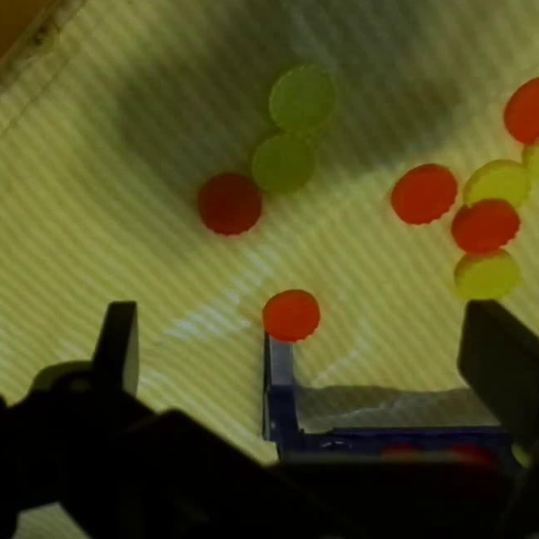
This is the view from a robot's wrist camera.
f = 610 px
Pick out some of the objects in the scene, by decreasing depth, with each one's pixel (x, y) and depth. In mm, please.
- red plastic disc: [289, 315]; 337 mm
- red plastic disc: [469, 452]; 315 mm
- red plastic disc: [484, 226]; 304 mm
- red plastic disc: [229, 204]; 300 mm
- red plastic disc: [426, 192]; 296 mm
- yellow plastic disc: [509, 181]; 292 mm
- yellow plastic disc: [284, 163]; 288 mm
- yellow plastic disc: [302, 99]; 274 mm

